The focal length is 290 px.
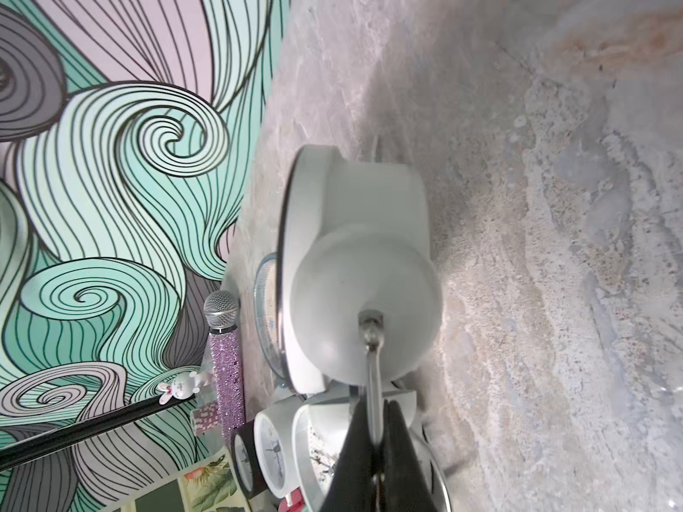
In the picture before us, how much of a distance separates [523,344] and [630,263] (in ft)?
0.201

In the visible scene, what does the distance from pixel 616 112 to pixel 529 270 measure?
7.5 centimetres

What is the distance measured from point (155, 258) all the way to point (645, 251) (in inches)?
23.60

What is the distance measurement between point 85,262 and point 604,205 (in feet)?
1.992

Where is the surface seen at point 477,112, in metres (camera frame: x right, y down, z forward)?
(0.080, -0.078, 0.160)

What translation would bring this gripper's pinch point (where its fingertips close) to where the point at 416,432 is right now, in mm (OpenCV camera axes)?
(44, 69, 109)

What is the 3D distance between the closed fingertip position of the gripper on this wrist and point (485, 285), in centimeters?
10.7

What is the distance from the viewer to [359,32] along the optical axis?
0.233 m

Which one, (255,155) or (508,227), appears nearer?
(508,227)

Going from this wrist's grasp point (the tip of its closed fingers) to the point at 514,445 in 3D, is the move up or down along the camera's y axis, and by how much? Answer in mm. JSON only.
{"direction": "down", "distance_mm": 51}

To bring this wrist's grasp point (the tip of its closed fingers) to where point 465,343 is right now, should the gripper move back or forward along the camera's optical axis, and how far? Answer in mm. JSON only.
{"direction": "forward", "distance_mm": 80}

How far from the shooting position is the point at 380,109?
220 millimetres

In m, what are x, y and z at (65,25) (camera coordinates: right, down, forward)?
(-0.246, -0.193, 0.286)

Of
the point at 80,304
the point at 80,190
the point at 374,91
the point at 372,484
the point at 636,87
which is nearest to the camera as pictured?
the point at 372,484

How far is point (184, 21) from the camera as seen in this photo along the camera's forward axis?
0.311m

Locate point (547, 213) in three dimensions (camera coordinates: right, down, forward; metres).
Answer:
(0.105, -0.020, 0.135)

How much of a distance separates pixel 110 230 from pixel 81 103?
0.175 metres

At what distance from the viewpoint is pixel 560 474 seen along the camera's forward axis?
0.138 meters

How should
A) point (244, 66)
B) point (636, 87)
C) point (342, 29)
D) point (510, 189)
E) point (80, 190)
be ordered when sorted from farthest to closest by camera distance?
point (80, 190), point (244, 66), point (342, 29), point (510, 189), point (636, 87)

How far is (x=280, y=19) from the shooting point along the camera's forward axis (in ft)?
1.103

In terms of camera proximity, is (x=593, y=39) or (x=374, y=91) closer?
(x=593, y=39)

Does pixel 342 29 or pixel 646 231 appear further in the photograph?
pixel 342 29

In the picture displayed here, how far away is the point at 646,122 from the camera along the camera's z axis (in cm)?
10.4

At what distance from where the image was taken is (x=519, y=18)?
139mm

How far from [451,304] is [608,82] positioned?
130mm

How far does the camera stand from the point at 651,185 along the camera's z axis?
10.4 cm

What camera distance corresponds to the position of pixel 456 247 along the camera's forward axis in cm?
17.6
